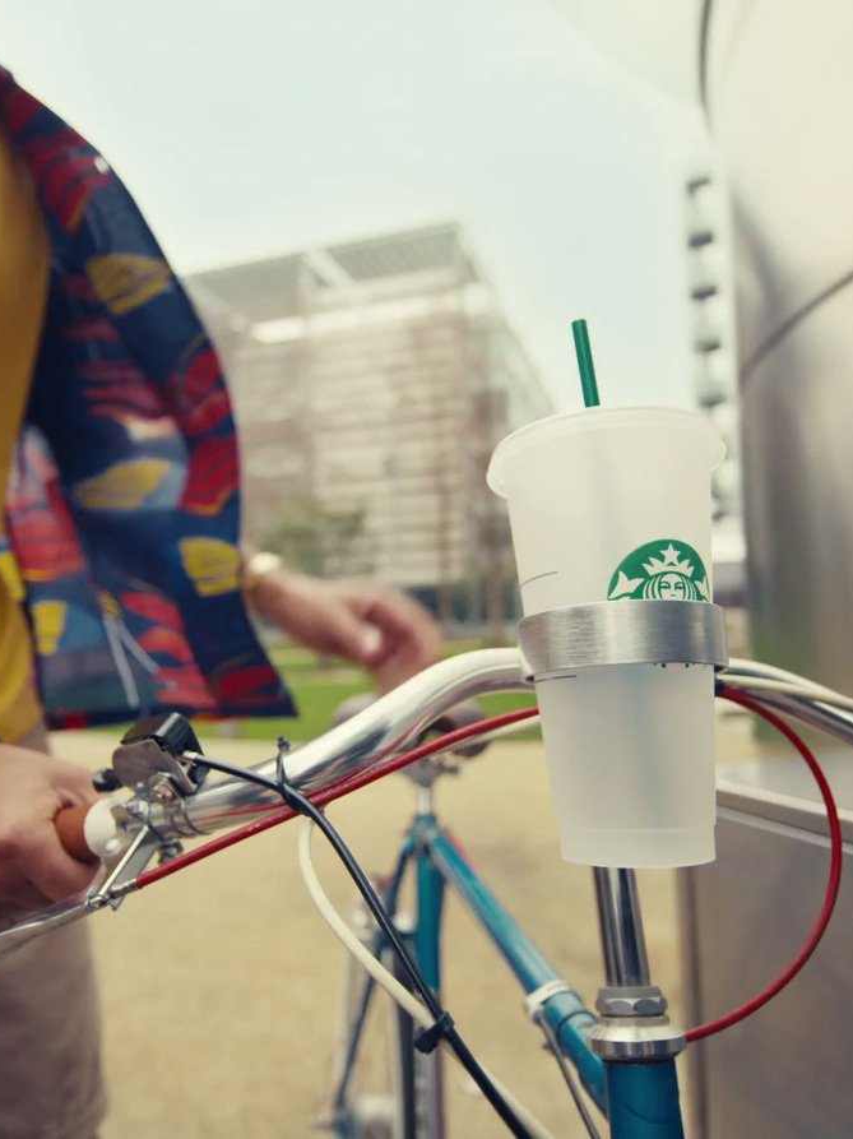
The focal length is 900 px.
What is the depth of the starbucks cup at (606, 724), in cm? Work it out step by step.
Opposite edges: (606, 407), (597, 866)
Physical size ≈ 22.0 cm
Size in pixels = √((606 - 597)² + (866 - 407)²) = 459 px
Distance from the camera = focal length · physical size / size in pixels = 900 · 22.0 / 459 = 43.1 cm
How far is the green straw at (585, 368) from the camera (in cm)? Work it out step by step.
Opposite edges: (578, 318), (593, 407)
Physical size ≈ 4.8 cm
Size in pixels = √((593 - 578)² + (407 - 318)²) = 90 px
Distance from the camera = focal length · physical size / size in pixels = 900 · 4.8 / 90 = 48.0 cm
